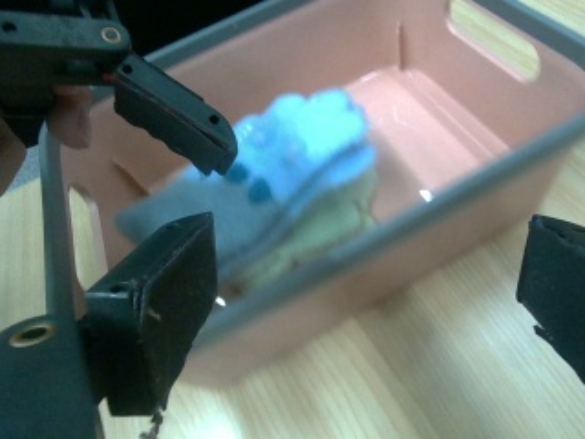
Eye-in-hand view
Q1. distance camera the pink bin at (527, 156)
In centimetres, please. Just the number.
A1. 15.1

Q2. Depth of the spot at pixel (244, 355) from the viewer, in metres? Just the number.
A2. 0.196

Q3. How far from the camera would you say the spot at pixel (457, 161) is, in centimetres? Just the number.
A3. 25.9

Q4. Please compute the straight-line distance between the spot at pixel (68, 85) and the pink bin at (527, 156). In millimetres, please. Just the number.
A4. 165

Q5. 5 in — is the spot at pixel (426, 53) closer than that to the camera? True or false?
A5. False

